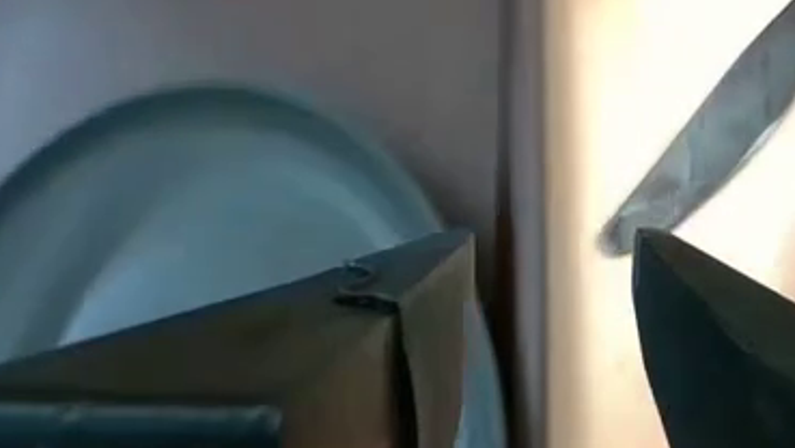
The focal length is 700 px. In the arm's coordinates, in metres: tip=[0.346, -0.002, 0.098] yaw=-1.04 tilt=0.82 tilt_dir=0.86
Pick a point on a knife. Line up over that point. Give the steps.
Knife: pixel (737, 115)
Spot straight below the gripper: (629, 353)
Error right in the image: about 0.040 m
Error up in the image: about 0.069 m
Image right, in the arm's axes = (cos(yaw), sin(yaw)) = (cos(-1.04), sin(-1.04)) = (0.506, -0.862)
Image up, in the arm's axes = (-sin(yaw), cos(yaw)) = (0.862, 0.506)
Move = error right * image right + error up * image up = 0.040 * (0.506, -0.862) + 0.069 * (0.862, 0.506) = (0.080, 0.000) m
Target = tip + move = (0.346, -0.002) + (0.080, 0.000) = (0.426, -0.002) m
Distance to move = sqrt(0.080^2 + 0.000^2) = 0.080 m
Lined up before moving (within 0.02 m)? 0.080 >= 0.02, so no
